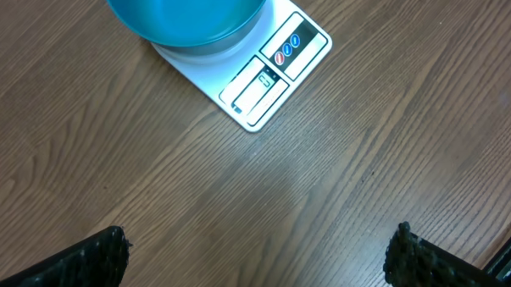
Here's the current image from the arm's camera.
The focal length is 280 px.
Getting the TCP in line with the white scale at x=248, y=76 takes 0.6 in left and 0.1 in up.
In the plane at right angles to the fingers, the tool must move to align with the blue bowl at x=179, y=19 by 3.8 in left and 2.5 in up.
Ignoring sideways offset, the white scale is ahead of the fingertips along the tool axis by 10.1 in.
